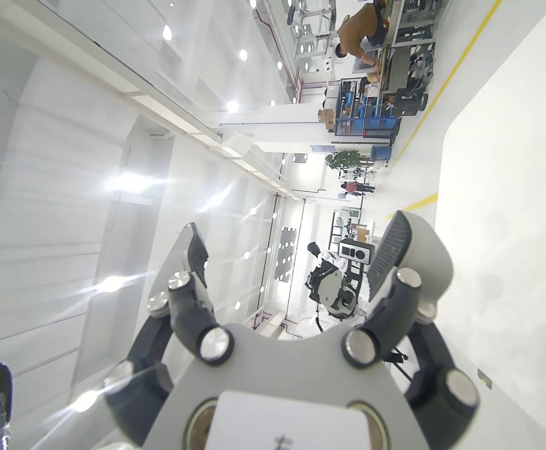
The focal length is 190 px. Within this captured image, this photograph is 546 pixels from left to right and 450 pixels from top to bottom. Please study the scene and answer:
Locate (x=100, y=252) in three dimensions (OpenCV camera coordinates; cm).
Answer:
(-357.6, 79.6, 360.1)

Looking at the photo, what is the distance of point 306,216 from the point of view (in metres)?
7.978

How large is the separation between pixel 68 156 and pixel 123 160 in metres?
0.738

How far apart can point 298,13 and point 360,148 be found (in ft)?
10.382

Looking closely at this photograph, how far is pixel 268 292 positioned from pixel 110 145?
22.159 ft

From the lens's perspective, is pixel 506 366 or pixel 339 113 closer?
pixel 506 366

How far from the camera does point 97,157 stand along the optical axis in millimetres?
3432

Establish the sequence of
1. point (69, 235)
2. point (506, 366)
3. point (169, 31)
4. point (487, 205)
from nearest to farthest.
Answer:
point (506, 366) < point (487, 205) < point (69, 235) < point (169, 31)

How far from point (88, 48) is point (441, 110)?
498.2cm

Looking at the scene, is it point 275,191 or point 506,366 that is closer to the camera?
point 506,366

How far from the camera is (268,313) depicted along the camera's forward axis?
762.0cm

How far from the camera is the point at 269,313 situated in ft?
24.979

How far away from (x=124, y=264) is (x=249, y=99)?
526.0 centimetres

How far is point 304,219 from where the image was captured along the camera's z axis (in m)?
7.988

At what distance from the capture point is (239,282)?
647.4cm

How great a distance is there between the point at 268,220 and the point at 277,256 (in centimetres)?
159.1

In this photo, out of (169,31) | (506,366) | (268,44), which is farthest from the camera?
(268,44)

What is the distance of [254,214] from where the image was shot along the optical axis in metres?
7.108

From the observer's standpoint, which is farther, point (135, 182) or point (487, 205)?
point (135, 182)

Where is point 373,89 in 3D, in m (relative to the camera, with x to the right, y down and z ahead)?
(1.540, -2.228, 3.495)

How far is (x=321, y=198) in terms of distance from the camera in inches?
307.89

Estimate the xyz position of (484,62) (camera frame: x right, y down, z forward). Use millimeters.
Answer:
(1703, -1299, 1654)

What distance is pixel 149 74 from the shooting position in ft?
11.725
